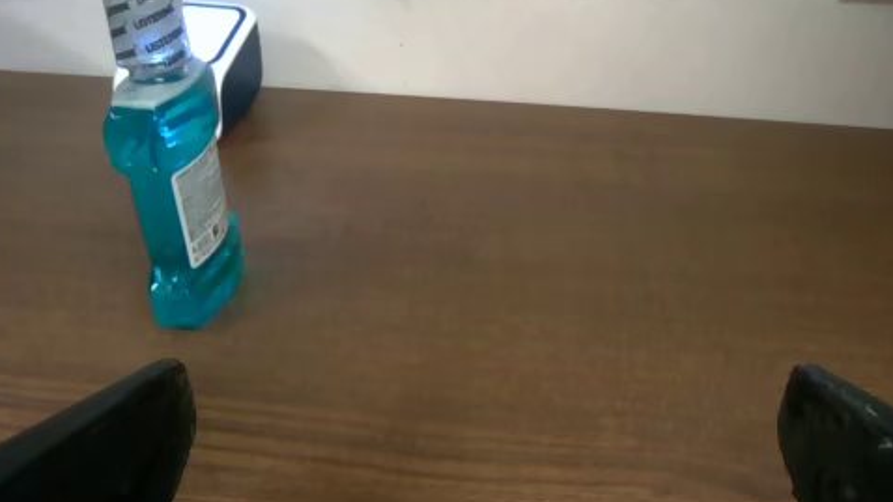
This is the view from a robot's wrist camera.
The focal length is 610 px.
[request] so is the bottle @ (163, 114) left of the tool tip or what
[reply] yes
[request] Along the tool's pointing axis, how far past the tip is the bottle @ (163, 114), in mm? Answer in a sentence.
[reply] Moving straight along its axis, the tool tip reaches the level of the bottle @ (163, 114) after 185 mm.
